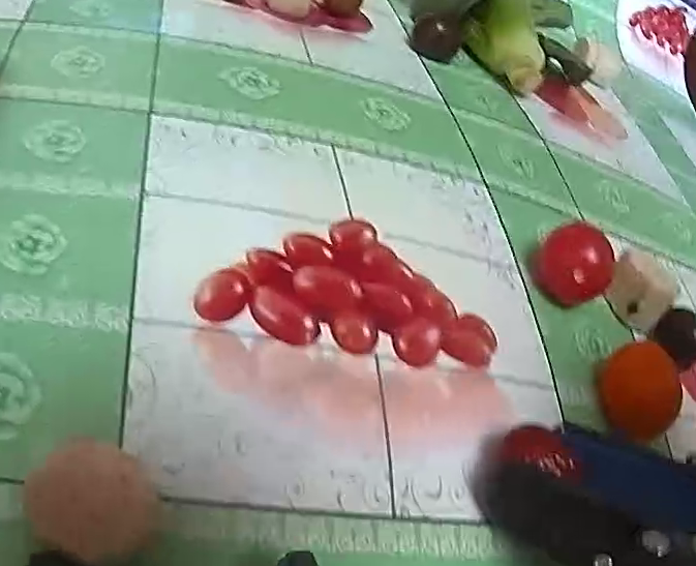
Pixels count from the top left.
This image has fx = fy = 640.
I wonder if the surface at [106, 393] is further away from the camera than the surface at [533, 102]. no
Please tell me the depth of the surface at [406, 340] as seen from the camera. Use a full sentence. Looking through the camera, the surface at [406, 340] is about 185 mm away.
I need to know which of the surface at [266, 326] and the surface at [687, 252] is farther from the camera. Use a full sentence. From the camera's viewpoint, the farther of the surface at [266, 326] and the surface at [687, 252] is the surface at [687, 252].
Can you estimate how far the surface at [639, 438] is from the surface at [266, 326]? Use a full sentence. The real-world distance between the surface at [266, 326] and the surface at [639, 438] is approximately 131 mm.
